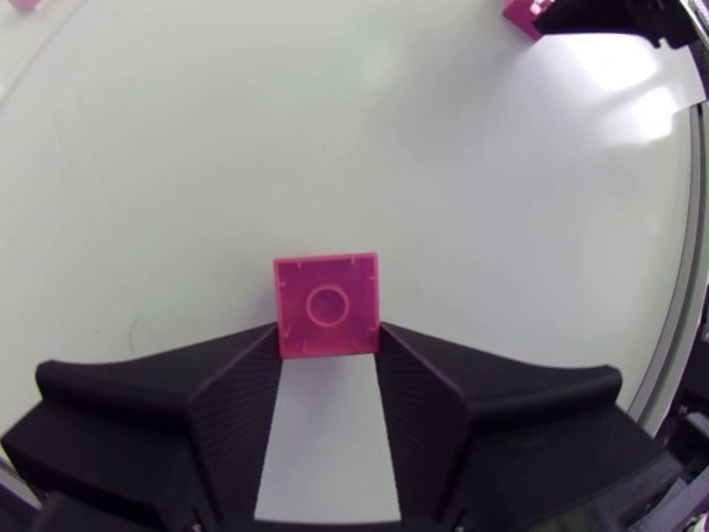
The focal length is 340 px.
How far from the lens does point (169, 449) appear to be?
35 mm

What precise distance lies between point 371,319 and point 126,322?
0.345 ft

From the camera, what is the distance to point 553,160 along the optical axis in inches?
6.47

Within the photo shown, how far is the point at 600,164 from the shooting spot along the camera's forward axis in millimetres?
175

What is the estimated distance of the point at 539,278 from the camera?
0.528 feet

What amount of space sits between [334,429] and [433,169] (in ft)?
0.416

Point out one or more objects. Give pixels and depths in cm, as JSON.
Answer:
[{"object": "brick", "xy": [330, 302], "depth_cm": 10.6}]

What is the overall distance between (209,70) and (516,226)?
17.0 centimetres

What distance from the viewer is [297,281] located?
10.5cm

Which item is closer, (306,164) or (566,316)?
(306,164)

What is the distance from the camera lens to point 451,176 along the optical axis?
0.150m

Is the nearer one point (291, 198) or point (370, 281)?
point (370, 281)

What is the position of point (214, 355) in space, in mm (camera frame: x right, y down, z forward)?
(-29, 19, 64)

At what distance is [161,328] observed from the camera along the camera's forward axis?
0.405ft

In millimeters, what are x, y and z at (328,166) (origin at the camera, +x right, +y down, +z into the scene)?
(-11, -42, 138)

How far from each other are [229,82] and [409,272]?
120 mm

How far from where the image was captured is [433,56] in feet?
0.489

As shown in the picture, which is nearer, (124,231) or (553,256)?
(124,231)
